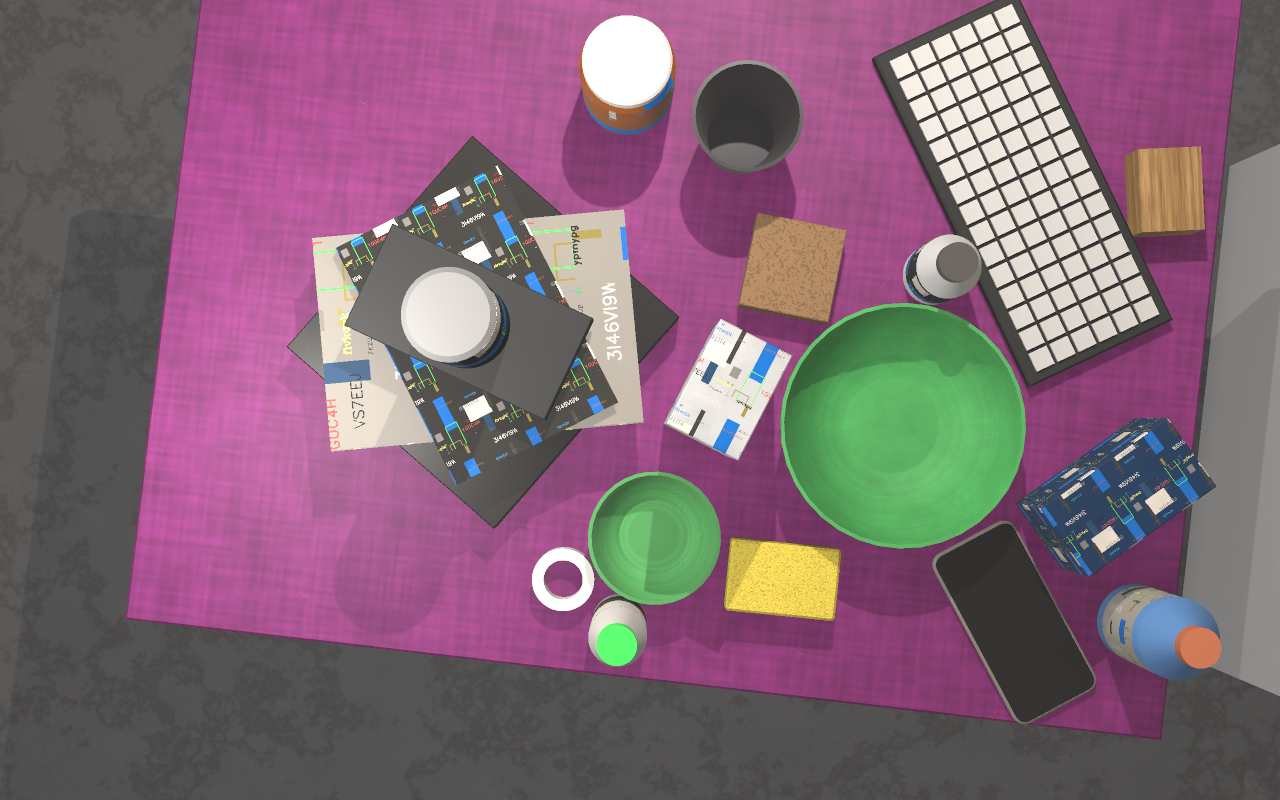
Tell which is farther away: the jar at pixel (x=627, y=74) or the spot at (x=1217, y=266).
spot at (x=1217, y=266)

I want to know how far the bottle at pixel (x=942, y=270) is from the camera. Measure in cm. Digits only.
120

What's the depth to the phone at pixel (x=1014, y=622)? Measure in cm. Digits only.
129

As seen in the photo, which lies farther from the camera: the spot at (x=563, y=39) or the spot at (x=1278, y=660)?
spot at (x=1278, y=660)

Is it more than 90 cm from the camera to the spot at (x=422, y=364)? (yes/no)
yes

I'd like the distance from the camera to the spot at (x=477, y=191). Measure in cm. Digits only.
123

